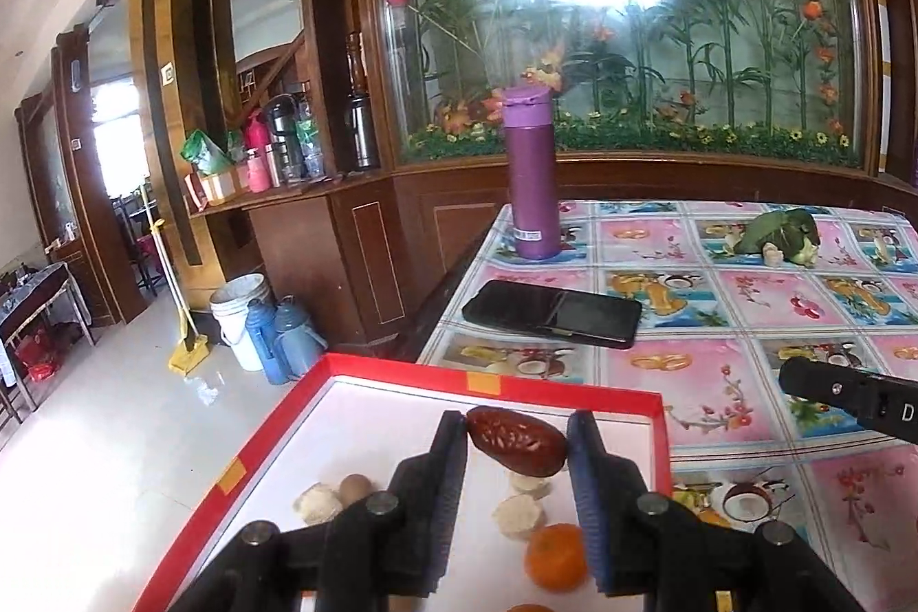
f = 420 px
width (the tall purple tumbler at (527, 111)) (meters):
0.057
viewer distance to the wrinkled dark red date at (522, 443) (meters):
0.119
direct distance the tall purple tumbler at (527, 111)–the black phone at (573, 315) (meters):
0.253
